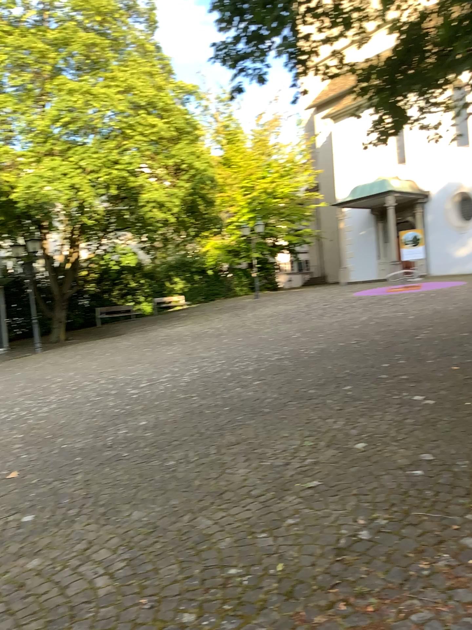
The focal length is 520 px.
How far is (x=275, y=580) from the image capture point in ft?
7.56

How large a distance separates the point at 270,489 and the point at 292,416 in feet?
5.22

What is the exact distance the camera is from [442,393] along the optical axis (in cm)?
492

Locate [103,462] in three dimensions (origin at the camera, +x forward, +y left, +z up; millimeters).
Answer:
(4289, 1081, -1268)

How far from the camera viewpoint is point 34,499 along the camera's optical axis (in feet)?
12.3

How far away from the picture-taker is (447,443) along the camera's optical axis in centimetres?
365

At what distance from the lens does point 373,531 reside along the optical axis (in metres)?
2.59

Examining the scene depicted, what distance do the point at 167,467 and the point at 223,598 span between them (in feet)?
5.93

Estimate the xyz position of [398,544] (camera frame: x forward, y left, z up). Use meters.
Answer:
(2.45, -0.77, -1.11)

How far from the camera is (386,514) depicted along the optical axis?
2.75 m

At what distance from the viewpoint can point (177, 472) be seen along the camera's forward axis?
3.85 metres

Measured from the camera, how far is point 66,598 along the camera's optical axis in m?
2.46

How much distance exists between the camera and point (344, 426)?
4.36 metres

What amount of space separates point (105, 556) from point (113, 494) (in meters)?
0.83

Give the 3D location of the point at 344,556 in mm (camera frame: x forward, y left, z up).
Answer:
(2416, -505, -1146)
